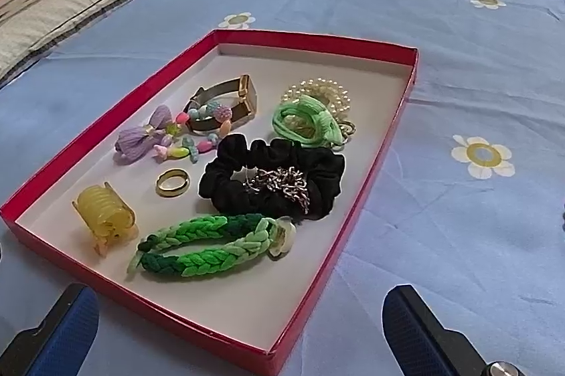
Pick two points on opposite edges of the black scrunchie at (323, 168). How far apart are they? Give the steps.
Actual size: about 8.4 cm
Opposite edges: (205, 171), (340, 186)
Size in the image = sqrt((340 - 205)^2 + (186 - 171)^2) = 136 px
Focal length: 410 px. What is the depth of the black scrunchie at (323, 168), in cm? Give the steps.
Depth = focal length * actual size / size in the image = 410 * 8.4 / 136 = 25.3 cm
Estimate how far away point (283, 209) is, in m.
0.226
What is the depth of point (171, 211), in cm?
26.2
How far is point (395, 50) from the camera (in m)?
0.328
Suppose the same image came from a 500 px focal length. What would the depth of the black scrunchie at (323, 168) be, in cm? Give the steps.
Depth = focal length * actual size / size in the image = 500 * 8.4 / 136 = 30.9 cm
